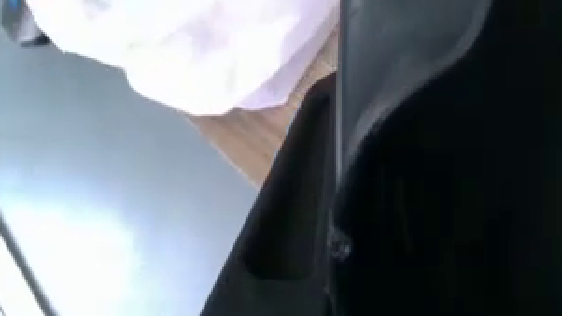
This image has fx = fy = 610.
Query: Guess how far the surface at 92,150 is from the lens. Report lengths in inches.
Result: Looks like 79.2 inches.
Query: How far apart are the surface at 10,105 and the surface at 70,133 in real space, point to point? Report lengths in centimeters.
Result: roughly 47.8 centimeters
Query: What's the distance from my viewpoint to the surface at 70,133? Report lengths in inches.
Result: Roughly 83.6 inches.
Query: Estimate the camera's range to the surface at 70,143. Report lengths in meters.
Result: 2.120 meters or so.
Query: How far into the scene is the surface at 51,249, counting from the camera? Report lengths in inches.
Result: Estimated at 85.5 inches.
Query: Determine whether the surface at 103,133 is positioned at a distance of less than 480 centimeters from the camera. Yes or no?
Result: Yes
